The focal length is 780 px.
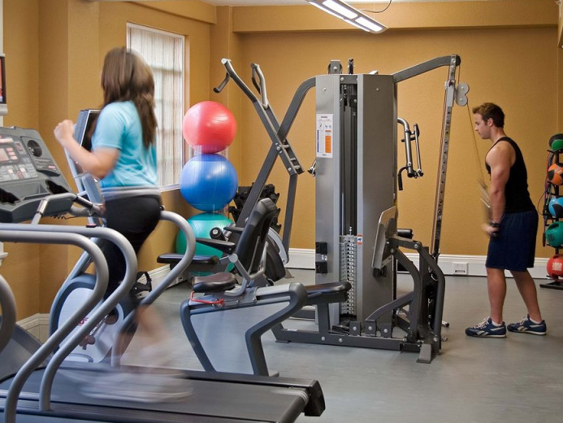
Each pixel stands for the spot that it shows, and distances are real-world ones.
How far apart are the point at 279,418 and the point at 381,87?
2710 mm

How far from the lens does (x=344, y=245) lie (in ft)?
17.3

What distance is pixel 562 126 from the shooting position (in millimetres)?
7607

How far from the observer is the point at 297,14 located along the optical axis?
7987 mm

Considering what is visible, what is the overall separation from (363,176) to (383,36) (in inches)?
129

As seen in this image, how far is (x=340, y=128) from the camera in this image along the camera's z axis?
5.22 meters

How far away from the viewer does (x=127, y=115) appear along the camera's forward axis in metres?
3.09

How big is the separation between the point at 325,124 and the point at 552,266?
309 centimetres

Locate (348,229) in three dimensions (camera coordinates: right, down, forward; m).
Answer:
(0.45, 0.12, 5.30)

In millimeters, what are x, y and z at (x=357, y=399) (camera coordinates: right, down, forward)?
(399, 994, 4118)

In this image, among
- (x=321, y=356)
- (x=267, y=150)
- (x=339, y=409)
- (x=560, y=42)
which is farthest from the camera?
(x=267, y=150)

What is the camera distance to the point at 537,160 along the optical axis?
7.79 m

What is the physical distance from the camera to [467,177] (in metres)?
7.92

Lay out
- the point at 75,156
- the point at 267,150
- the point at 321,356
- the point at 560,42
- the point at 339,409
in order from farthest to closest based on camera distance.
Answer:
1. the point at 267,150
2. the point at 560,42
3. the point at 321,356
4. the point at 339,409
5. the point at 75,156

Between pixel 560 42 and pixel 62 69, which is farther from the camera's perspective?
pixel 560 42

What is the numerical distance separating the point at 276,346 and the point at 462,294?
2.40 m

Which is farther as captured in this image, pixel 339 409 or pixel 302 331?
pixel 302 331

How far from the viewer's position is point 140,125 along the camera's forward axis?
3148 mm

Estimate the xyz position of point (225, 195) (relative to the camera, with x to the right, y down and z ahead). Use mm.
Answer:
(-497, -141, 6940)

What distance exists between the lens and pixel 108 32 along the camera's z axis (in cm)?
632

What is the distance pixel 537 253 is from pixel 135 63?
18.7 ft

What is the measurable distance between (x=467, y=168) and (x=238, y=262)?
429 cm

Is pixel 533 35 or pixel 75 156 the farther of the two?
pixel 533 35
